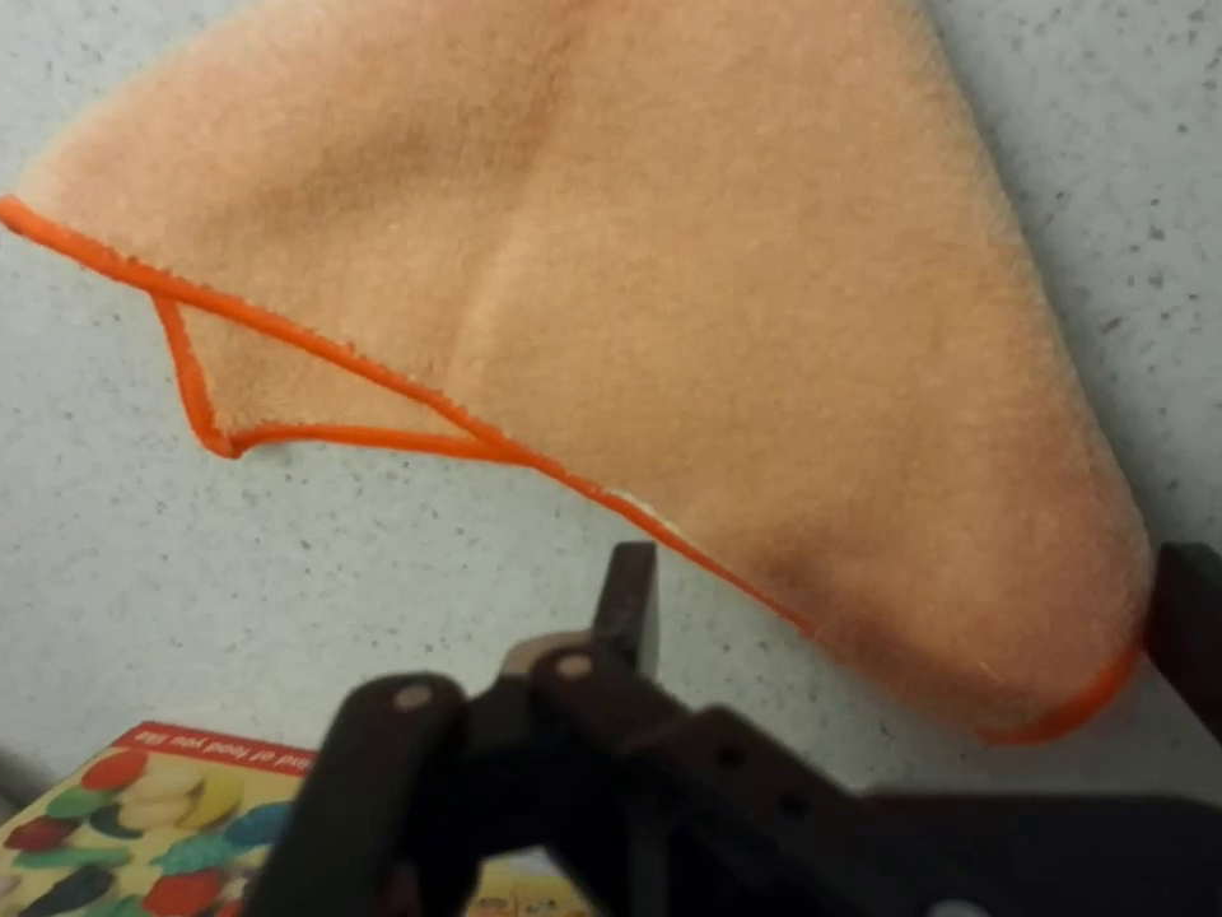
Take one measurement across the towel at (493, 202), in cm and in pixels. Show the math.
Physical size ≈ 19.1 cm
Edge pixels: (144, 74), (1095, 423)
Size in the image = √((1095 - 144)² + (423 - 74)²) = 1013 px
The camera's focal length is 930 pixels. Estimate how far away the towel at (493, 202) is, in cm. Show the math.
Depth = focal length × physical size / size in the image = 930 × 19.1 / 1013 = 17.5 cm
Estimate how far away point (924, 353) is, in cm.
16.8
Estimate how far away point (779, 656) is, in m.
0.211
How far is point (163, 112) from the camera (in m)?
0.179
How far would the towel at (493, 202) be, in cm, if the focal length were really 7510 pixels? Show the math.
Depth = focal length × physical size / size in the image = 7510 × 19.1 / 1013 = 141.6 cm
